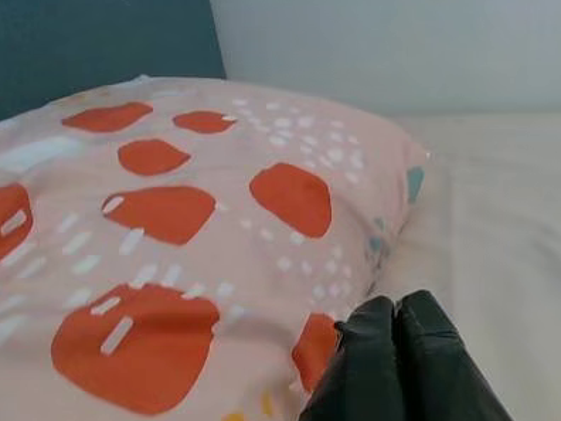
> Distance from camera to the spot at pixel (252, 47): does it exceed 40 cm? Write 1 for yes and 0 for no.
1
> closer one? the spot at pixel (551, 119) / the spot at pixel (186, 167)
spot at pixel (186, 167)
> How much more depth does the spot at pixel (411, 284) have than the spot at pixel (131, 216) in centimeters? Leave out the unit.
14.8
